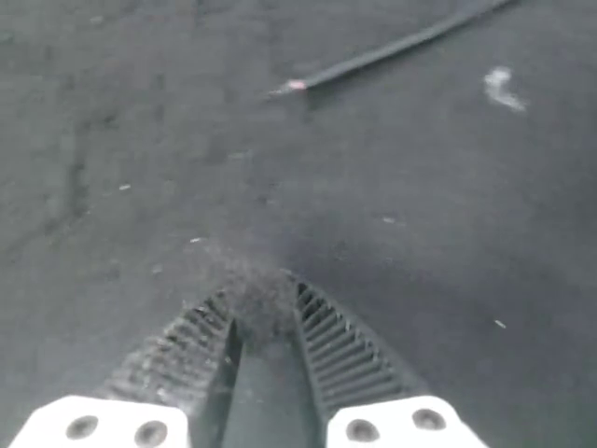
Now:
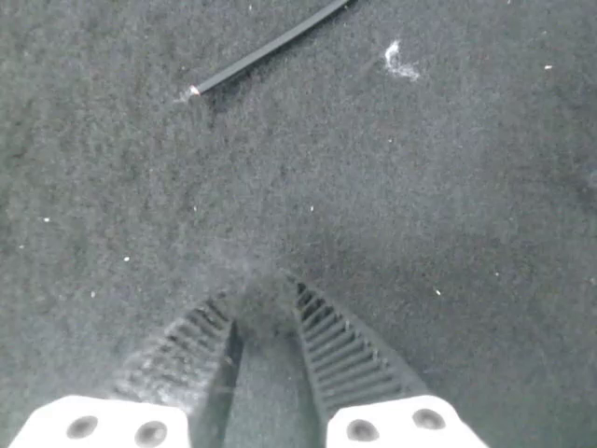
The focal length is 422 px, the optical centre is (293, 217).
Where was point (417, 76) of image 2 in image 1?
[520, 107]
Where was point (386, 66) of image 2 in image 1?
[487, 90]
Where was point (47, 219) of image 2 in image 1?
[123, 187]
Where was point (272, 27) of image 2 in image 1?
[377, 32]
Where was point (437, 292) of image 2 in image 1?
[502, 325]
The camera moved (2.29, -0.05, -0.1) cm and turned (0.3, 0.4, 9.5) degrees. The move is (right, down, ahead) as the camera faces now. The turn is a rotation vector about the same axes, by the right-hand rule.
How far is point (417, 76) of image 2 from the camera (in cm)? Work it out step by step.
In image 1: (520, 107)
Lens distortion: small
Without the rotation = (520, 107) rotated by (-0.3, -0.4, -9.5) degrees = (495, 74)
Shift in x = 495 - 417 = 78 px
Pixels from centre = 495 - 293 = 202 px
Depth = (focal length * move right - pixels from centre * move ahead) / shift = (422 * 2.29 - 202 * (-0.1)) / 78 = (966.38 - (-20.2)) / 78 = 986.58 / 78 = 12.6 cm
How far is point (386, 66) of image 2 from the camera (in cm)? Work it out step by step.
In image 1: (487, 90)
Lens distortion: small
Without the rotation = (487, 90) rotated by (-0.3, -0.4, -9.5) degrees = (460, 63)
Shift in x = 460 - 386 = 74 px
Pixels from centre = 460 - 293 = 167 px
Depth = (focal length * move right - pixels from centre * move ahead) / shift = (422 * 2.29 - 167 * (-0.1)) / 74 = (966.38 - (-16.7)) / 74 = 983.08 / 74 = 13.3 cm
